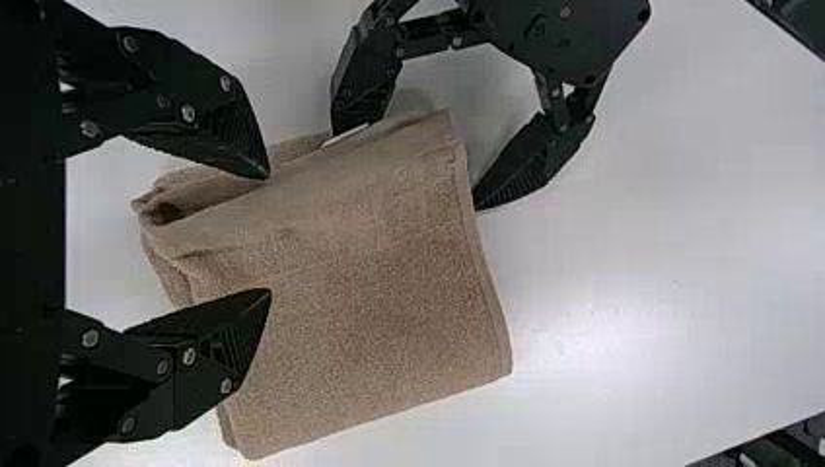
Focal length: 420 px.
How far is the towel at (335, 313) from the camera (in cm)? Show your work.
Physical size ≈ 16.7 cm
Edges: (293, 157), (364, 420)
Size in pixels = √((364 − 293)² + (420 − 157)²) = 272 px
Distance from the camera = focal length × physical size / size in pixels = 420 × 16.7 / 272 = 25.8 cm
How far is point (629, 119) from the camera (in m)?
0.324
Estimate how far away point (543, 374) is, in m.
0.358
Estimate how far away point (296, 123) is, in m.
0.275
